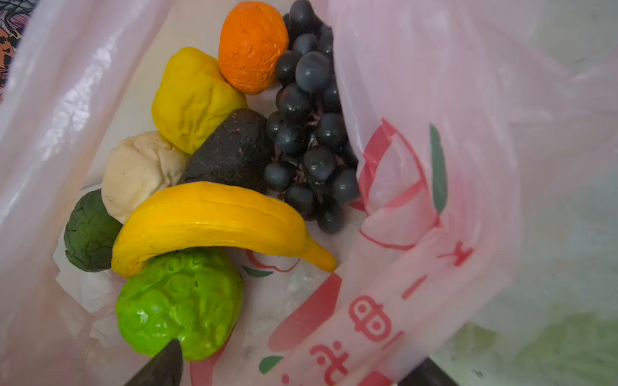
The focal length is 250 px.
What is the true 3D distance from the dark green fruit at column 90, row 232 to the banana at column 210, row 221?
5.6 inches
how far is the bumpy green citrus at column 179, row 301 from the spot at column 231, row 228 in real life
2.0 inches
What distance is the cream pear at column 138, row 174 from the camera at?
6.5 inches
whats closer to the camera the bumpy green citrus at column 179, row 301 or the dark green fruit at column 90, row 232
the bumpy green citrus
Ranking the spot at column 231, row 228 and the avocado at column 234, row 152 by distance from the camera, which comes out farther?
the avocado at column 234, row 152
Could you estimate how much farther the yellow citrus at column 193, row 99 is from the camera than the banana at column 210, row 221?
2.2 inches
